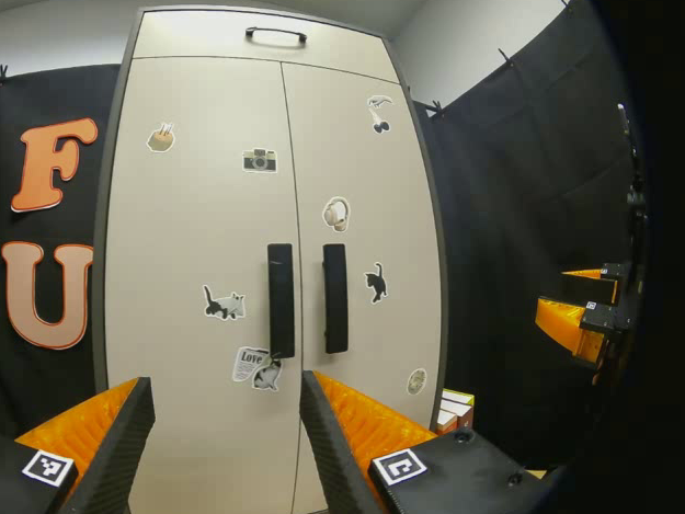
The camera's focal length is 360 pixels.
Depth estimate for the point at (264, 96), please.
about 49.3 cm
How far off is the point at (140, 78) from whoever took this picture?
about 41.0 cm
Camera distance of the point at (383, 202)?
about 54.9 cm
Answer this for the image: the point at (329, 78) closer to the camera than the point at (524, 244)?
yes
